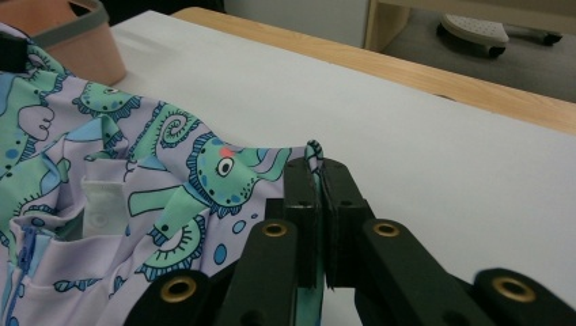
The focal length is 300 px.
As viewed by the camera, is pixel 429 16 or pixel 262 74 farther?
pixel 429 16

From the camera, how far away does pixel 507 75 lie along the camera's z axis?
54.46 inches

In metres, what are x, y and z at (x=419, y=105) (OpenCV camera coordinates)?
(0.146, -0.064, 0.327)

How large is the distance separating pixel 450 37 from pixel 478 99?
161.0cm

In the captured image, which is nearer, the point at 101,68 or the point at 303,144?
the point at 303,144

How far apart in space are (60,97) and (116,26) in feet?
1.431

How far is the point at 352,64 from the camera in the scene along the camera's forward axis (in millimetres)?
432

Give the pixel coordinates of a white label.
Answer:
[102,197]

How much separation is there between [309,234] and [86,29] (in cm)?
38.4

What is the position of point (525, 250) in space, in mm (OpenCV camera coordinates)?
(169, 63, 208)

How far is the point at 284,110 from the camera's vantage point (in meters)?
0.334

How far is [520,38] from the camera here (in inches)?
63.11

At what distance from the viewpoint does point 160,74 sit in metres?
0.407

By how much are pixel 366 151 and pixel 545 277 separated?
0.515ft

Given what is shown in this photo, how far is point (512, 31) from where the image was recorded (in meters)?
1.662

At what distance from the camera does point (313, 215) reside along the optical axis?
0.254 feet

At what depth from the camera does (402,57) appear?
5.055ft

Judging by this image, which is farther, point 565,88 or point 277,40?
point 565,88
